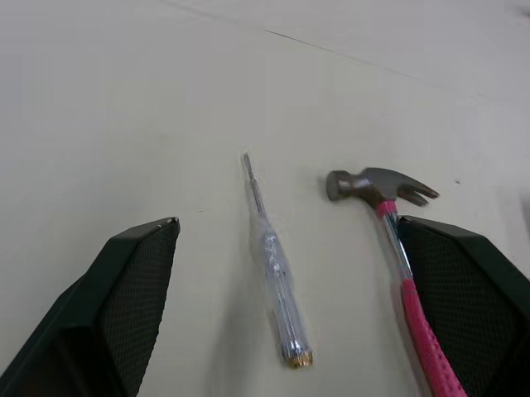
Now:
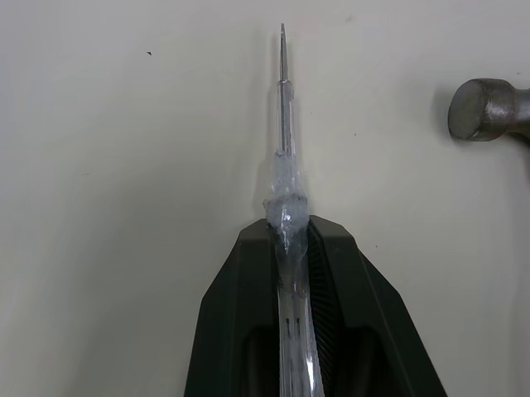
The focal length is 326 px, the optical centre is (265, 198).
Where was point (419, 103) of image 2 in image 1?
[310, 183]
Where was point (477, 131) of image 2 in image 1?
[339, 195]
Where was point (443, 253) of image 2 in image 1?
[335, 257]
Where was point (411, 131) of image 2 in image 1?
[308, 197]
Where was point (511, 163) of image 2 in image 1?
[360, 210]
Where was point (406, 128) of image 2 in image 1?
[305, 196]
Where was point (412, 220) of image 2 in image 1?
[316, 242]
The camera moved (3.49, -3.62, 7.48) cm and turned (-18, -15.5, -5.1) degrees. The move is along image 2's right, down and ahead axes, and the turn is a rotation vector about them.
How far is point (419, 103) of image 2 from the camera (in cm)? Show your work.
Match in image 1: (310, 183)
Lens distortion: small
With the camera's turn undone = (310, 183) rotated by (18, 15.5, 5.1) degrees = (420, 78)
Parallax in y = 78 − 103 = -25 px
Pixels from centre = 78 − 198 = -120 px
Depth = (focal length × move down − pixels from centre × move ahead) ÷ parallax = (326 × (-3.62) − (-120) × 7.48) ÷ (-25) = (-1180.12 − (-897.6)) ÷ (-25) = -282.52 ÷ (-25) = 11.3 cm
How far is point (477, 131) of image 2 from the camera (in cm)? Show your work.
Match in image 1: (339, 195)
Lens distortion: small
With the camera's turn undone = (339, 195) rotated by (18, 15.5, 5.1) degrees = (453, 94)
Parallax in y = 94 − 131 = -37 px
Pixels from centre = 94 − 198 = -104 px
Depth = (focal length × move down − pixels from centre × move ahead) ÷ parallax = (326 × (-3.62) − (-104) × 7.48) ÷ (-37) = (-1180.12 − (-777.92)) ÷ (-37) = -402.2 ÷ (-37) = 10.9 cm
